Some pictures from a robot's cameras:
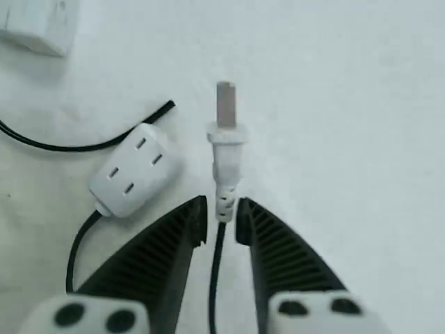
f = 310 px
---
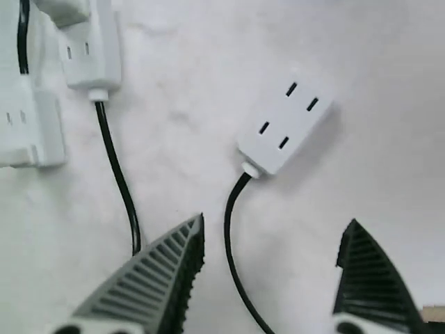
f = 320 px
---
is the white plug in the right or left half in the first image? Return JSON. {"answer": "left"}
